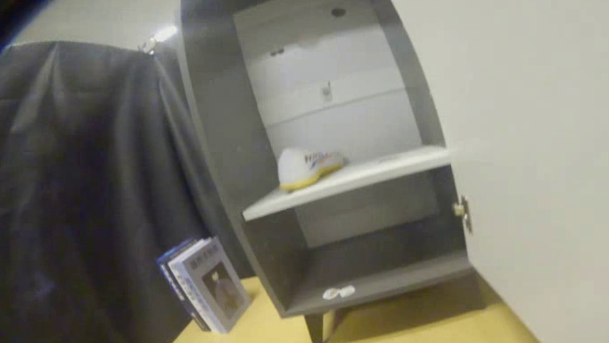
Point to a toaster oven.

I can't answer that: there isn't a toaster oven in the photo.

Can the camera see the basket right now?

no

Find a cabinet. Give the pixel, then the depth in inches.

<242, 131>, 22.1 inches

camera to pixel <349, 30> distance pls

25.4 inches

